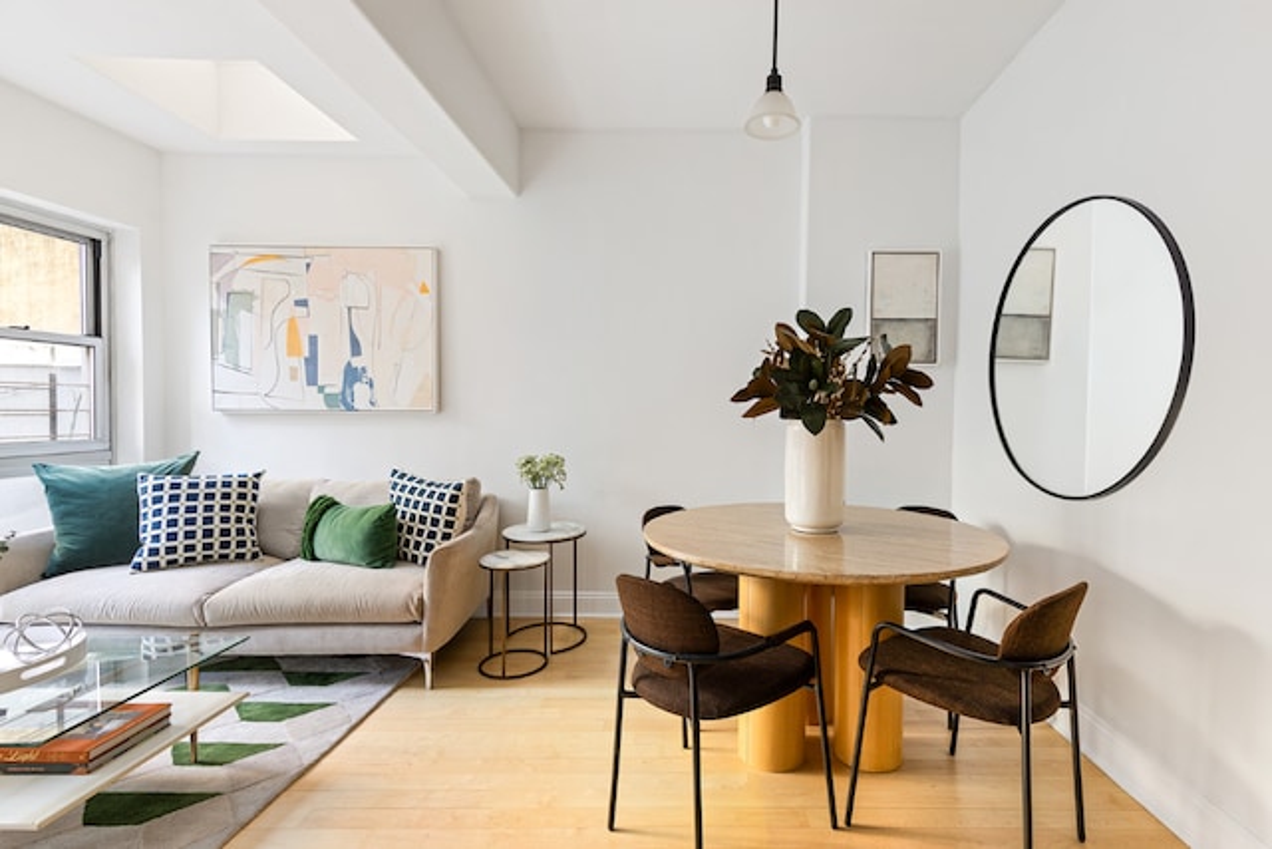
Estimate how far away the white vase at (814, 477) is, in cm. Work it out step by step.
Edges: (826, 420), (826, 533)
True size ≈ 37.8 cm
Apparent size = 533 − 420 = 113 px
Focal length ≈ 600 px
Depth = focal length × true size / apparent size = 600 × 37.8 / 113 = 200.7 cm
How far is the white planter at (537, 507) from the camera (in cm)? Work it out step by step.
Edges: (539, 487), (539, 532)
True size ≈ 22.7 cm
Apparent size = 532 − 487 = 45 px
Depth = focal length × true size / apparent size = 600 × 22.7 / 45 = 302.7 cm
